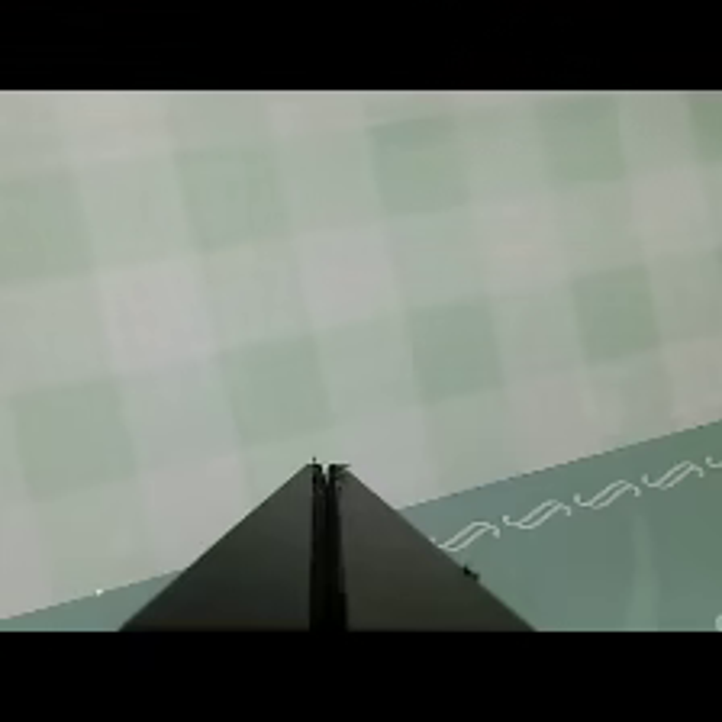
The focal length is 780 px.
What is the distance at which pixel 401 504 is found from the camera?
31.8 cm

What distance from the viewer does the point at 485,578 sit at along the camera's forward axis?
0.33 metres

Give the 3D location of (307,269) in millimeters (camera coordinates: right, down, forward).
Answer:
(-11, -42, 310)

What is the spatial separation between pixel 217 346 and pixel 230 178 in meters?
0.07

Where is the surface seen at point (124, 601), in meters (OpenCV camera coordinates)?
(-0.080, 0.085, 0.290)

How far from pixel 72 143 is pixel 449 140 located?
15.1cm

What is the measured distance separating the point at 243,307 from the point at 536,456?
0.14 metres

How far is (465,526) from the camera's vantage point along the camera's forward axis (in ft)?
1.07

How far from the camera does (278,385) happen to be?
30.6cm

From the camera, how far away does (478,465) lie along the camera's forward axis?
0.33m

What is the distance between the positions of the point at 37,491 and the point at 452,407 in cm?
16.6

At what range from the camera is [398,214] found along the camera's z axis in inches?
12.58

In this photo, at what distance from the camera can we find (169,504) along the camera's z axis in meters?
0.29

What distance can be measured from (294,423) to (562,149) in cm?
16.8

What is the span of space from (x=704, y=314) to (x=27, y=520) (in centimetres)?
30.2

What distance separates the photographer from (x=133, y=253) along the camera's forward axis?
0.29 metres

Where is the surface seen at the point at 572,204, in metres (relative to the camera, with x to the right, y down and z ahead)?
(0.103, -0.074, 0.340)

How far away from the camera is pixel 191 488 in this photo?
297 mm
